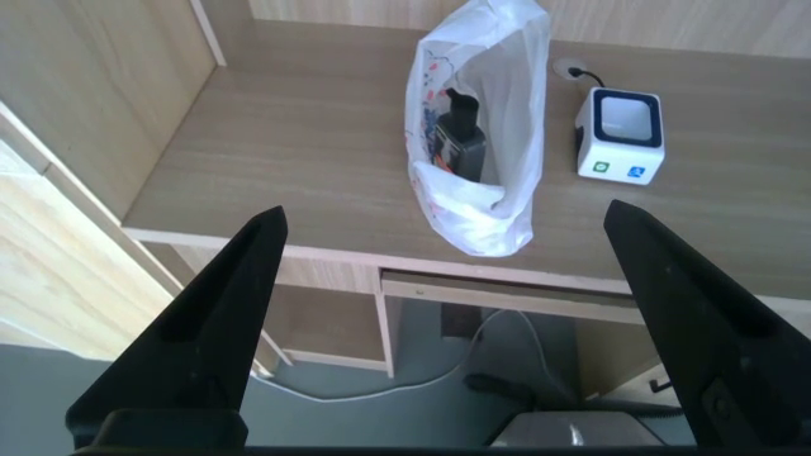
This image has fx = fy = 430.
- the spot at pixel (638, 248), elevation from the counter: 34.2 cm.
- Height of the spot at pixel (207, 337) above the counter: 35.4 cm.
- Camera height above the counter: 43.5 cm.
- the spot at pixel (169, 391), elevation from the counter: 35.9 cm.
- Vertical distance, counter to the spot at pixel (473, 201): 9.5 cm.
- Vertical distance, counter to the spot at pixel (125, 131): 6.8 cm.
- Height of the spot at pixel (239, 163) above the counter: 0.0 cm.
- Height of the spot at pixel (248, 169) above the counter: 0.0 cm.
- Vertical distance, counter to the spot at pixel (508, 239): 4.1 cm.
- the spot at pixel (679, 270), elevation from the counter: 35.3 cm.
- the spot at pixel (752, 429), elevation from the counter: 35.4 cm.
